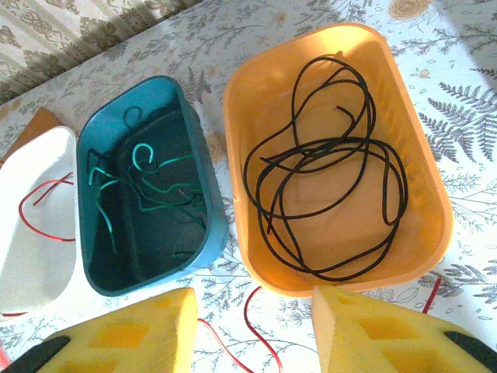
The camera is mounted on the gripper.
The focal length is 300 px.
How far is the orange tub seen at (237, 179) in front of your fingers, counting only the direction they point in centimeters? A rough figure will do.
19 cm
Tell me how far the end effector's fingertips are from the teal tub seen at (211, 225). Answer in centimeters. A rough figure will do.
19 cm
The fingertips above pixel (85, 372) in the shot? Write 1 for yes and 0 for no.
1
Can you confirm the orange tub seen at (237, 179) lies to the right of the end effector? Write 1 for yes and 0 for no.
0
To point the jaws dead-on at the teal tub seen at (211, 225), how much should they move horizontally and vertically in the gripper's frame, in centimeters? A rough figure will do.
4 cm left, 8 cm down
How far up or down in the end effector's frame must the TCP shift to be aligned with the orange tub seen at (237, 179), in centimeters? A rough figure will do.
4 cm down
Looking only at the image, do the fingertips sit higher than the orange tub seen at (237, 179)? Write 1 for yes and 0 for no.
0
